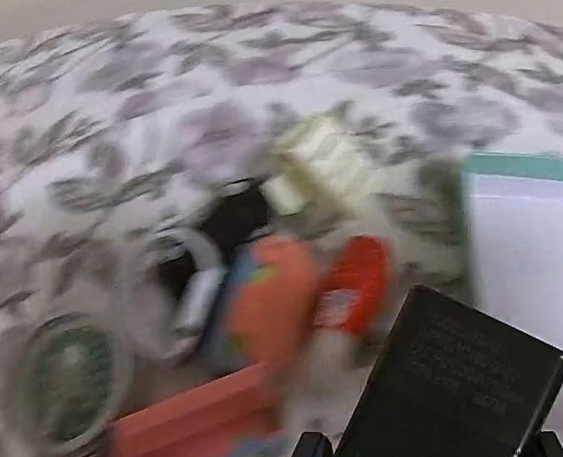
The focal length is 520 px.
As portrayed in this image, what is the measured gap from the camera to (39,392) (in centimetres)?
21.0

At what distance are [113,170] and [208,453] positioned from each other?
20.1 cm

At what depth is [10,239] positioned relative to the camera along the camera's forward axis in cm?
30.4

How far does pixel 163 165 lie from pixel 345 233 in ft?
0.419

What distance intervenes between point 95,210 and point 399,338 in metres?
0.247

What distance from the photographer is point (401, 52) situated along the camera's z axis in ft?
1.213

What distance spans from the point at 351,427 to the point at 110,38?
0.431 meters

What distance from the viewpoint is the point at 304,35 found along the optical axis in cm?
39.4

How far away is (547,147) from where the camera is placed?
29.8cm

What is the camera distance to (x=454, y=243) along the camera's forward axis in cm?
26.1

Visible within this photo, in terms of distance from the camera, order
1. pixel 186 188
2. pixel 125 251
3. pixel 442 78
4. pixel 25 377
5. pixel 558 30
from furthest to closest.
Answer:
pixel 558 30
pixel 442 78
pixel 186 188
pixel 125 251
pixel 25 377

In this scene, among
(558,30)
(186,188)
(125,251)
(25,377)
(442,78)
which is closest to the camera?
(25,377)

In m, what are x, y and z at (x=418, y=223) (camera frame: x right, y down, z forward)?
(0.074, -0.003, 0.271)

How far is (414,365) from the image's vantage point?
4.12 inches

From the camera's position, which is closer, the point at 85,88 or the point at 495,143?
the point at 495,143

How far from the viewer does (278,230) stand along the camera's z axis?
27.9cm

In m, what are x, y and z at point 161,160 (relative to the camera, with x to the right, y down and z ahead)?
(-0.078, -0.044, 0.324)

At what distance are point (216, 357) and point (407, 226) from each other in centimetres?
12.4

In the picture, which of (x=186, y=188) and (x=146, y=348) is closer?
(x=146, y=348)

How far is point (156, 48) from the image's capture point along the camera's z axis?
0.409 meters

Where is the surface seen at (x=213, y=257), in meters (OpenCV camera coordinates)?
(-0.030, 0.012, 0.228)

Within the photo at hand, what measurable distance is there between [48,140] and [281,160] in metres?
0.206

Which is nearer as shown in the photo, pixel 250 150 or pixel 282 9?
pixel 250 150
